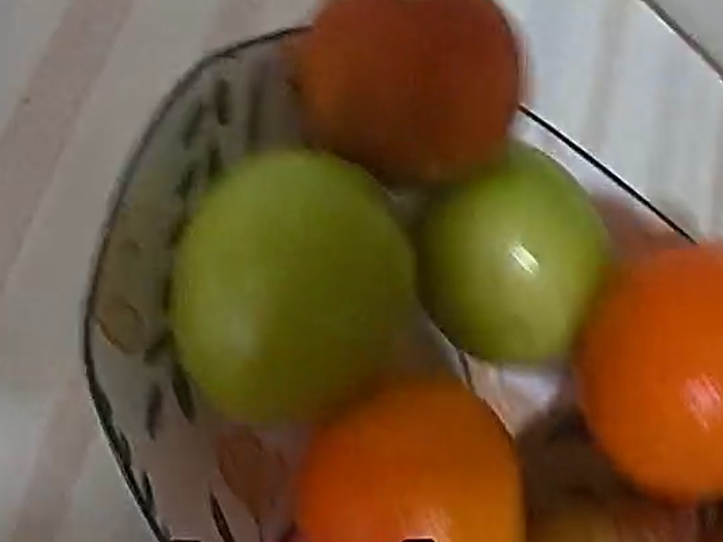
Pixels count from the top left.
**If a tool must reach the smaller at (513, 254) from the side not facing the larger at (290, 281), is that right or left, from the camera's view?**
right

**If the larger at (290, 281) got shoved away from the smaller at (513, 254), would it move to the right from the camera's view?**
no

